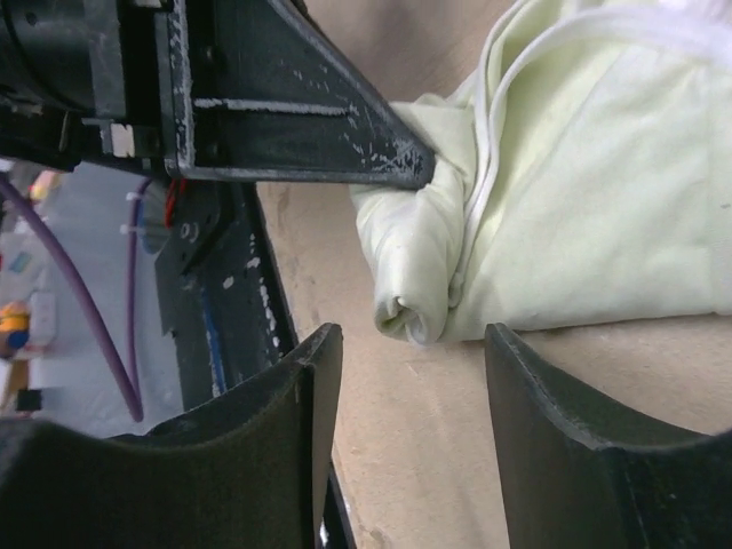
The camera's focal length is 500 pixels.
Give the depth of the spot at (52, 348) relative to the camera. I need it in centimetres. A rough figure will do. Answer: 67cm.
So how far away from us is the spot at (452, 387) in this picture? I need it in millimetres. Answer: 175mm.
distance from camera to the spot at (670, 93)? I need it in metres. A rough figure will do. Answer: 0.11m.
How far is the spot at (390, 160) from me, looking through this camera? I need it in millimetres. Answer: 165mm.
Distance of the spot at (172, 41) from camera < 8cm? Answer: No.
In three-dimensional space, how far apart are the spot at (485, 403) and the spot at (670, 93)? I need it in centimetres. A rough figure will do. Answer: 11cm.
